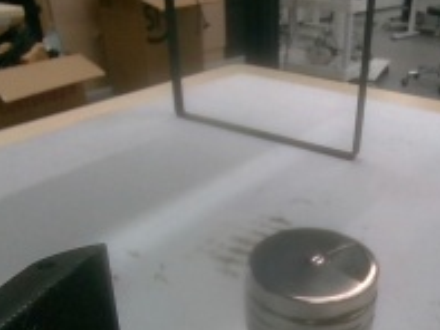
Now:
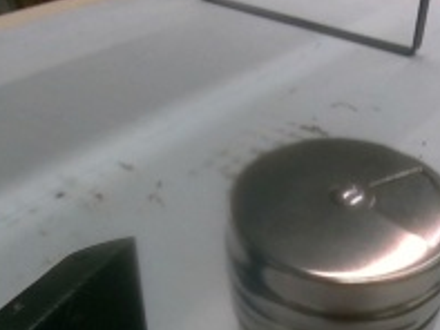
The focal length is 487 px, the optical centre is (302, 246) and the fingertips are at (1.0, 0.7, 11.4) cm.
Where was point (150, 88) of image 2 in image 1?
[144, 190]
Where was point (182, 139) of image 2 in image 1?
[175, 231]
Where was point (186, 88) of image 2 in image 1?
[174, 190]
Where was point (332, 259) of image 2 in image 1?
[308, 291]
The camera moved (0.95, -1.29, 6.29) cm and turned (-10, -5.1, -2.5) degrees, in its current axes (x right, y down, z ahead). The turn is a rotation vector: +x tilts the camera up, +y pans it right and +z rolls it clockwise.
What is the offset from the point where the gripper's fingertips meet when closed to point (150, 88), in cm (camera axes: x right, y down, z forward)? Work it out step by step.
Same point in image 1: (144, 190)
Lens distortion: small
Without the rotation = (144, 190) rotated by (10, 5.1, 2.5) degrees = (190, 98)
Disparity in x = 190 - 150 = 40 px
Pixels from centre = 190 - 302 = -112 px
Depth = (focal length · move right - pixels from centre · move ahead) / disparity = (487 · 0.95 - (-112) · 6.29) / 40 = (462.65 - (-704.48)) / 40 = 1167.13 / 40 = 29.2 cm
Right of the camera ≈ -9.2 cm
Down from the camera ≈ -9.6 cm
Offset = (right, down, depth) - fingertips = (-9.2, -9.6, 29.2) - (1.0, 0.7, 11.4) = (-10.2, -10.3, 17.8) cm
If I closed now, would that point be between the fingertips? no
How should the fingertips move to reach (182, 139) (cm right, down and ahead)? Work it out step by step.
Same point in image 1: (175, 231)
Lens distortion: small
Without the rotation = (175, 231) rotated by (10, 5.1, 2.5) degrees = (221, 141)
Disparity in x = 221 - 182 = 39 px
Pixels from centre = 221 - 302 = -81 px
Depth = (focal length · move right - pixels from centre · move ahead) / disparity = (487 · 0.95 - (-81) · 6.29) / 39 = (462.65 - (-509.49)) / 39 = 972.14 / 39 = 24.9 cm
Right of the camera = (x - centre x) · depth / focal length = (182 - 302) · 24.9 / 487 = -6.1 cm
Down from the camera = (y - centre y) · depth / focal length = (139 - 246) · 24.9 / 487 = -5.5 cm
Offset = (right, down, depth) - fingertips = (-6.1, -5.5, 24.9) - (1.0, 0.7, 11.4) = (-7.1, -6.2, 13.5) cm
If I closed now, would that point be between the fingertips? no
